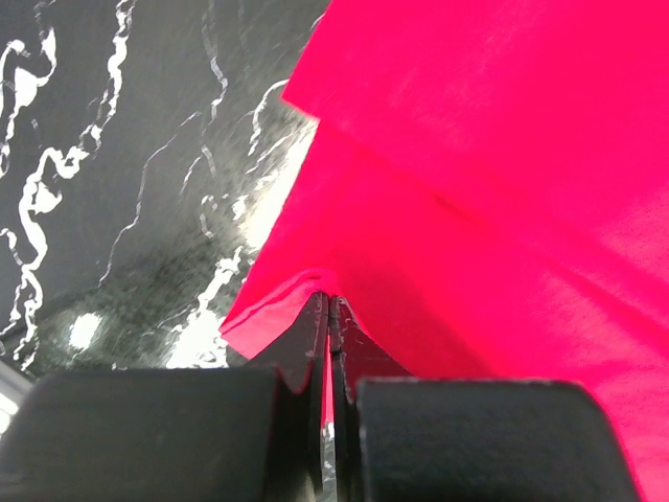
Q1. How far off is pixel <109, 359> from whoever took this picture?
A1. Pixel <109, 359> sits about 27.3 cm away.

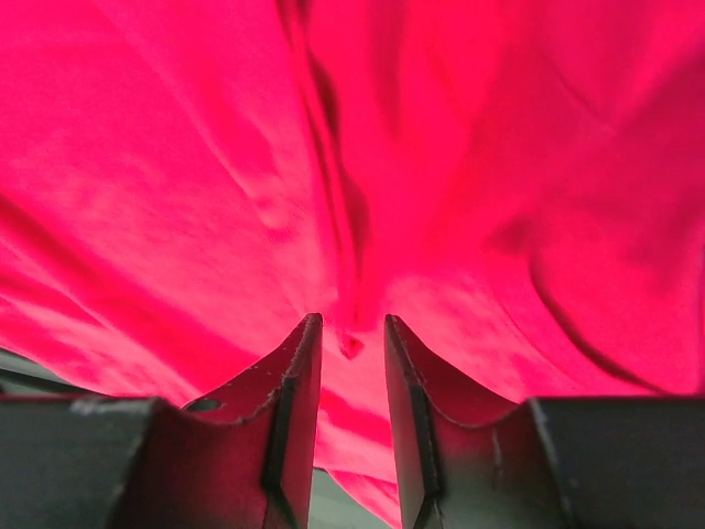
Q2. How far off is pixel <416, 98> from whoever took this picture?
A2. Pixel <416, 98> sits about 14.5 cm away.

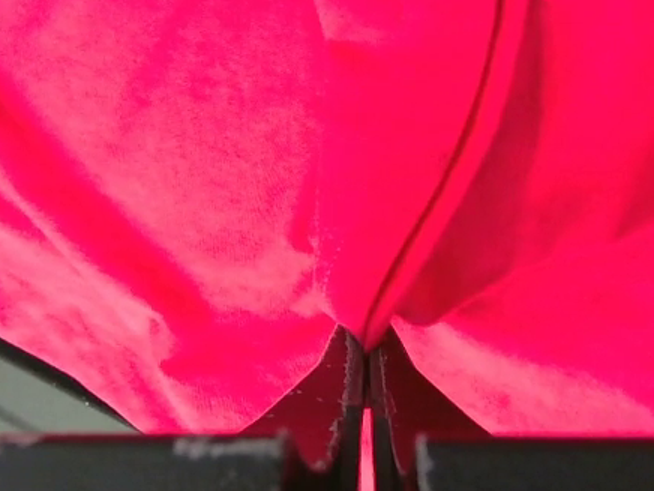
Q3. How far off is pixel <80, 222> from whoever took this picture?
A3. Pixel <80, 222> sits about 20.5 cm away.

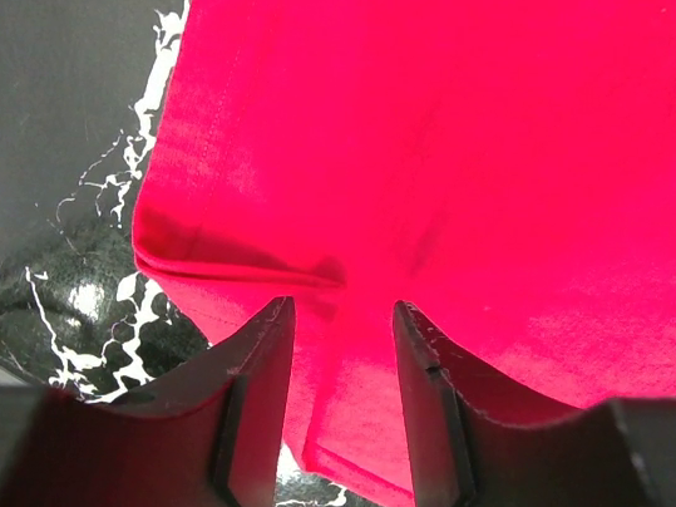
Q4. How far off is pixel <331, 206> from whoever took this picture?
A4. Pixel <331, 206> sits about 15.2 cm away.

